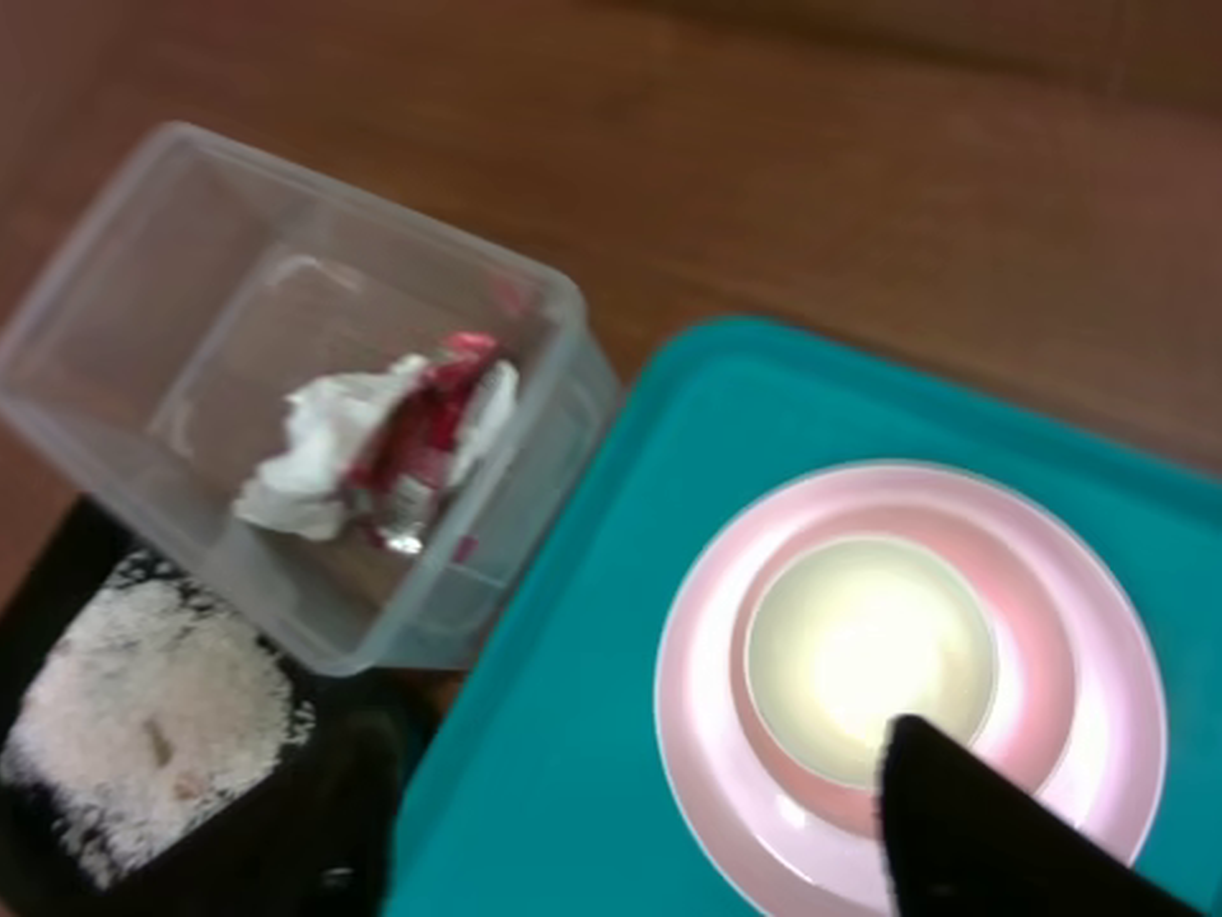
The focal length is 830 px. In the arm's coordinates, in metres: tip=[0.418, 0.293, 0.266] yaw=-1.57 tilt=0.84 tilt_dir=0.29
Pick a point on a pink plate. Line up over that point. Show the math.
Pink plate: at (798, 862)
Going straight down, the gripper lands at: (825, 768)
Error right in the image ≈ -0.016 m
Error up in the image ≈ -0.034 m
Image right, in the arm's axes = (cos(yaw), sin(yaw)) = (cos(-1.57), sin(-1.57)) = (0.001, -1.000)
Image up, in the arm's axes = (-sin(yaw), cos(yaw)) = (1.000, 0.001)
Move = error right × image right + error up × image up = -0.016 × (0.001, -1.000) + (-0.034) × (1.000, 0.001) = (-0.034, 0.016) m
Target = tip + move = (0.418, 0.293) + (-0.034, 0.016) = (0.384, 0.309) m
Distance to move = √((-0.034)² + 0.016²) = 0.038 m
Lined up to begin with (within 0.02 m)? 0.038 ≥ 0.02, so no
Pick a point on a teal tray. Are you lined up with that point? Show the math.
Teal tray: at (543, 831)
Going straight down, the gripper lands at: (825, 768)
Error right in the image ≈ -0.127 m
Error up in the image ≈ -0.026 m
Image right, in the arm's axes = (cos(yaw), sin(yaw)) = (cos(-1.57), sin(-1.57)) = (0.001, -1.000)
Image up, in the arm's axes = (-sin(yaw), cos(yaw)) = (1.000, 0.001)
Move = error right × image right + error up × image up = -0.127 × (0.001, -1.000) + (-0.026) × (1.000, 0.001) = (-0.026, 0.127) m
Target = tip + move = (0.418, 0.293) + (-0.026, 0.127) = (0.392, 0.420) m
Distance to move = √((-0.026)² + 0.127²) = 0.130 m
Lined up (within 0.02 m)? 0.130 ≥ 0.02, so no
